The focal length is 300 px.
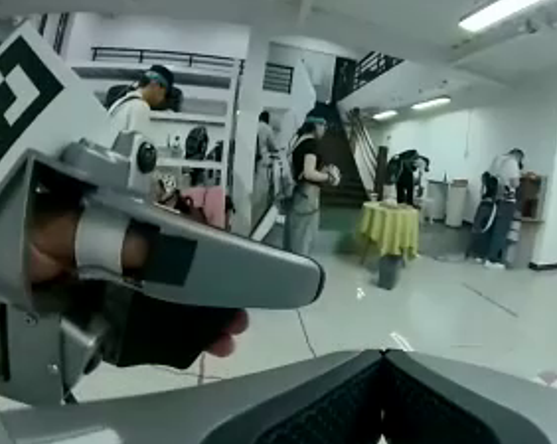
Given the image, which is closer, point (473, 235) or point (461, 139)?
point (473, 235)

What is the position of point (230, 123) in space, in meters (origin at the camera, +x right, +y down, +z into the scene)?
(-0.496, -0.940, 2.914)

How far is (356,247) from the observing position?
357.6 cm

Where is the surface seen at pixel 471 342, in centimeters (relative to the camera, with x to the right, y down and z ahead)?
(128.6, 89.2, 170.6)

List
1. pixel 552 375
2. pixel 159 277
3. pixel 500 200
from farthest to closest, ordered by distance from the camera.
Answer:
pixel 500 200, pixel 552 375, pixel 159 277

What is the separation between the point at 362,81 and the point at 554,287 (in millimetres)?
4208

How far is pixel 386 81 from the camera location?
172.35 inches

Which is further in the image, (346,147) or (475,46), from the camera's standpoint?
(346,147)

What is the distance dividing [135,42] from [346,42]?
8.845 feet

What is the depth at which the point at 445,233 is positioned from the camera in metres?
3.82

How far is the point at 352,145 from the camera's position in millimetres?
4903

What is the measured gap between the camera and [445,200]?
14.308 feet

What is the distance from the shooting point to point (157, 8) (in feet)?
9.86

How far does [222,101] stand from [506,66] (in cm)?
368.0

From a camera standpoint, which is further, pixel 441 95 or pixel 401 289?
pixel 441 95

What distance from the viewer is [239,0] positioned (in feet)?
9.64

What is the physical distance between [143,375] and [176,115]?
7.161 ft

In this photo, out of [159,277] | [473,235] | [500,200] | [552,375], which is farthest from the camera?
[473,235]

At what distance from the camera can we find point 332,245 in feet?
12.02

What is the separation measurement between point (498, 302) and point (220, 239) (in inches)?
118.10

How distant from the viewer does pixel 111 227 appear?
127 millimetres

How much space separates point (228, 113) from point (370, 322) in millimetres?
2281

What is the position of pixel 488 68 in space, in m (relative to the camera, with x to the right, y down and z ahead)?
(2.784, -2.219, 3.108)
